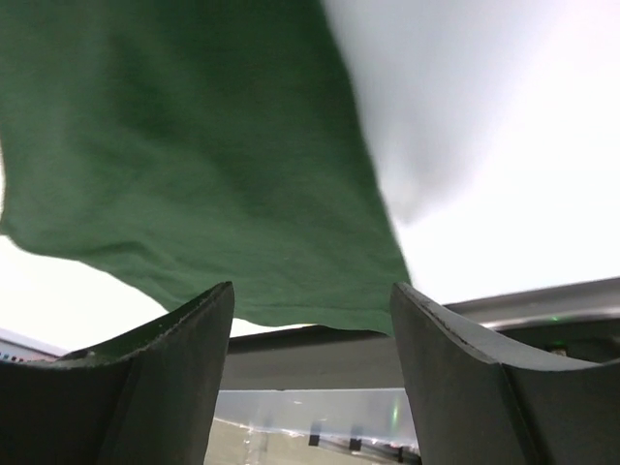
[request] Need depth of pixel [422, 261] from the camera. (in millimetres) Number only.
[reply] 193
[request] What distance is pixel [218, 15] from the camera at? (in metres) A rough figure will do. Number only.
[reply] 0.10
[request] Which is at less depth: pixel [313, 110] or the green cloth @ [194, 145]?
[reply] pixel [313, 110]
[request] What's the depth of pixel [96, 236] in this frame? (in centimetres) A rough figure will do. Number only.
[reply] 21
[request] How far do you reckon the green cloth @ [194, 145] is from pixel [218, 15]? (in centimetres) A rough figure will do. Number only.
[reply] 5
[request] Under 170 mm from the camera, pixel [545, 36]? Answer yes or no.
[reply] yes
